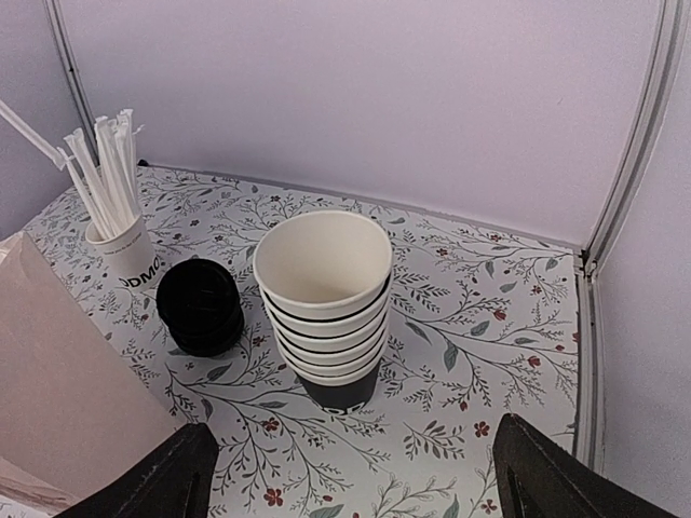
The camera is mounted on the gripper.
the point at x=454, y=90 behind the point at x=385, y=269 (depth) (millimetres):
242
